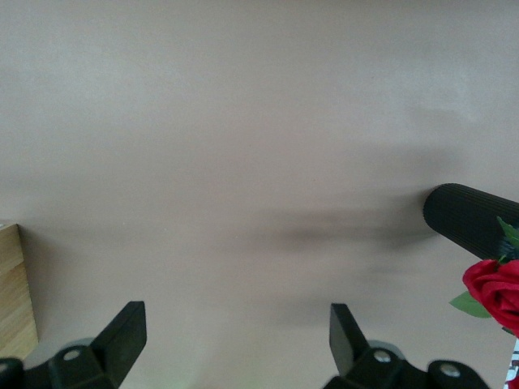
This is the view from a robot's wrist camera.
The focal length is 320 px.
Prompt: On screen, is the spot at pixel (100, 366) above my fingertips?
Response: No

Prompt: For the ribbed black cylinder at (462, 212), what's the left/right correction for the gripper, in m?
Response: 0.319 m right

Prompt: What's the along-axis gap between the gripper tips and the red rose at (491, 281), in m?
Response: 0.076 m

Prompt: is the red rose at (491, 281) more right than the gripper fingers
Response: Yes

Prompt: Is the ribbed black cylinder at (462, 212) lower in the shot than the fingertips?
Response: No

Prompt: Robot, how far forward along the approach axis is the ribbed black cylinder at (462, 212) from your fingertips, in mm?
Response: 308 mm

